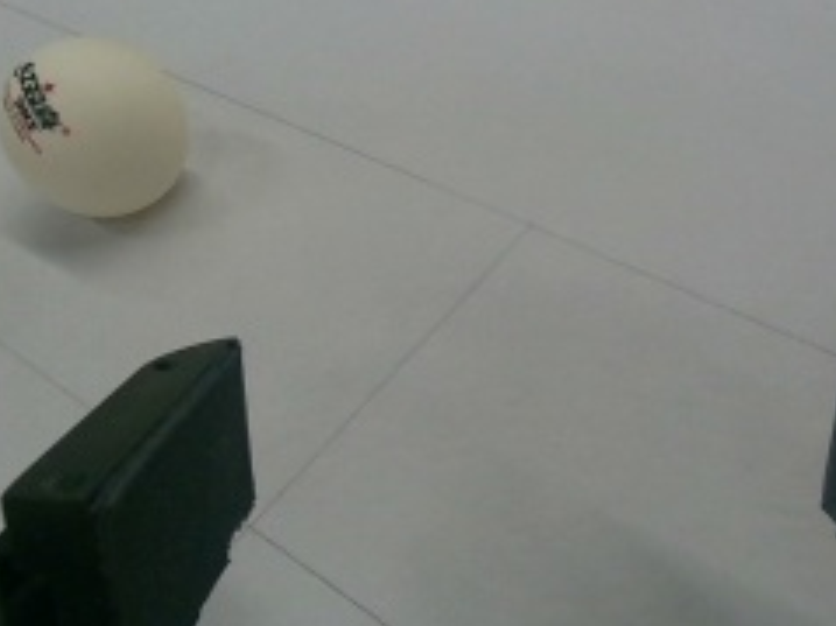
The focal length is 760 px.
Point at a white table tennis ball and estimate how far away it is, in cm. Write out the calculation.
Pixel: (89, 106)
Edge pixels: (94, 40), (94, 215)
Span in the image = 215 - 40 = 175 px
True span: about 3.8 cm
Distance = focal length * true span / span in the image = 760 * 3.8 / 175 = 16.5 cm
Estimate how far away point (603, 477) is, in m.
0.14
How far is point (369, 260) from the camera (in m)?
0.17
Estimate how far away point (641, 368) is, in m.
0.15
